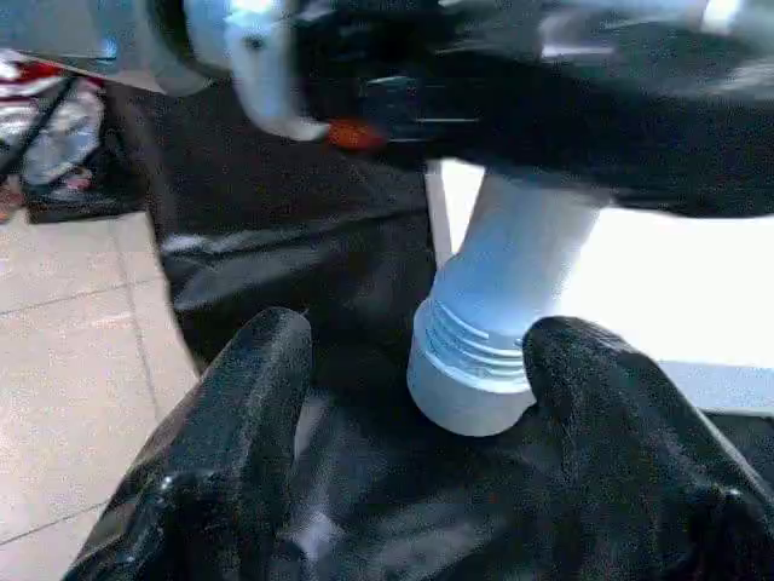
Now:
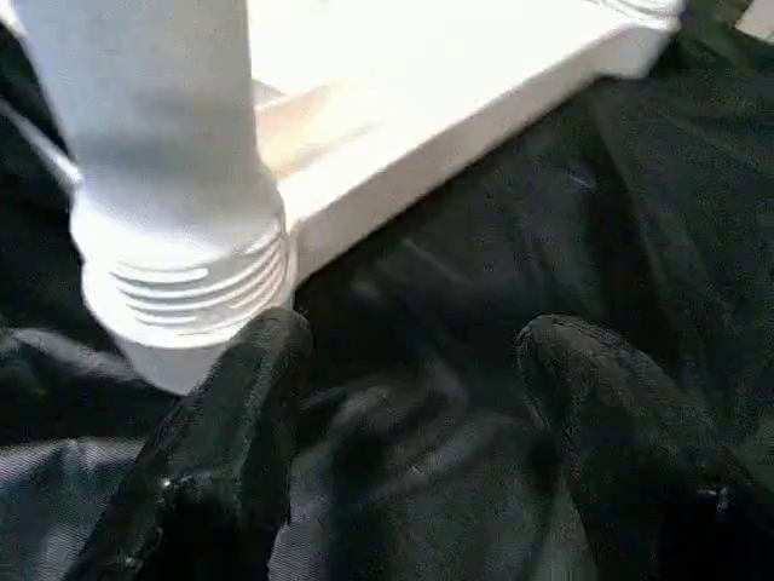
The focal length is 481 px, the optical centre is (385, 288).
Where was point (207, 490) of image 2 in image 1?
on the gripper
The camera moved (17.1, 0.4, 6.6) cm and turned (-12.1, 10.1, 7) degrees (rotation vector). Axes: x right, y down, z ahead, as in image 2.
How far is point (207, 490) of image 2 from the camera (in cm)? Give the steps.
In image 1: it moves with the camera, so can't triangulate
Depth by eye ~ 6.3 cm
